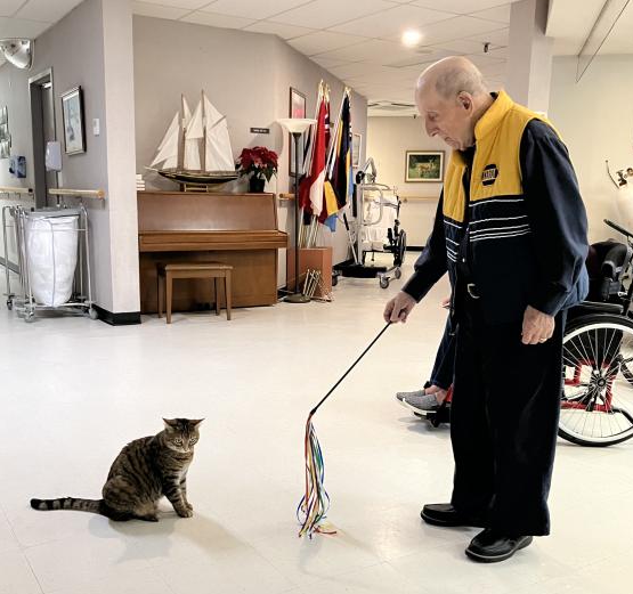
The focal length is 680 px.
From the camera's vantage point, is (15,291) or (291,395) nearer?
(291,395)

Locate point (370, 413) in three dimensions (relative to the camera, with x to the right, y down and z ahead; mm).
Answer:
(270, 585, 3415)

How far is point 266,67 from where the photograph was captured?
684 cm

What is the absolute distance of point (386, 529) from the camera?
7.34 ft

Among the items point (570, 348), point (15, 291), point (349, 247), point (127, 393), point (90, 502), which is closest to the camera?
point (90, 502)

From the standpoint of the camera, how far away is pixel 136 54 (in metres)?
6.19

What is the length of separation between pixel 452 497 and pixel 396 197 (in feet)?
27.3

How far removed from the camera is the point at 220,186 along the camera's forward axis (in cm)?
652

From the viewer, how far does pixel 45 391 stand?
369 centimetres

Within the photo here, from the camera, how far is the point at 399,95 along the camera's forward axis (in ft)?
35.6

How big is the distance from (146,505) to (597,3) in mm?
4537

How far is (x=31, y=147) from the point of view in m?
7.83

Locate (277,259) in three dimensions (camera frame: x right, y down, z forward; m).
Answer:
(-0.38, -0.36, 6.60)

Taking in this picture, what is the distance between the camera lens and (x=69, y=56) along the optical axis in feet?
20.3

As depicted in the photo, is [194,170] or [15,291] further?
[15,291]

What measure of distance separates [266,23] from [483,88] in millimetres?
4988

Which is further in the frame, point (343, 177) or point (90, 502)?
point (343, 177)

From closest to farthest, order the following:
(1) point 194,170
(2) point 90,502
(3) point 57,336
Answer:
(2) point 90,502 → (3) point 57,336 → (1) point 194,170

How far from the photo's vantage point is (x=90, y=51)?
5.66 meters

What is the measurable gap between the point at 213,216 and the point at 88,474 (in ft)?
12.6

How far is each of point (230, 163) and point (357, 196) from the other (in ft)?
11.8

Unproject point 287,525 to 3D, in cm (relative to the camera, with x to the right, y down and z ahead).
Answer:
(-9, 76, 225)

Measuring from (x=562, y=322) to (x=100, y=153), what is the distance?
4.61 meters
